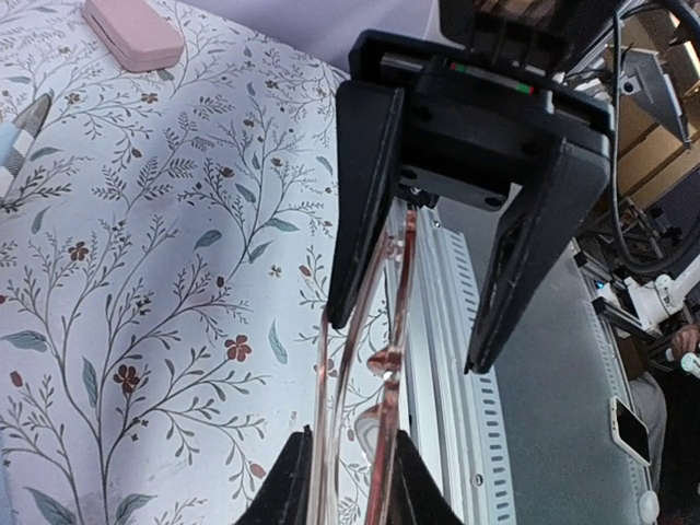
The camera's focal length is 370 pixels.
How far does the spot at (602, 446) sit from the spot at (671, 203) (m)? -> approx. 3.37 meters
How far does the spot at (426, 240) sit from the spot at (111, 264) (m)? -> approx. 0.30 meters
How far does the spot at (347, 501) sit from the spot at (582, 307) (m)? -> approx. 0.55 meters
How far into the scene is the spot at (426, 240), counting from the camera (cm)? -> approx. 40 centimeters
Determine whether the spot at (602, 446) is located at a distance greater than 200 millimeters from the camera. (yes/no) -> yes
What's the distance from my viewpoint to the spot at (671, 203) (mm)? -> approx. 2452 millimeters
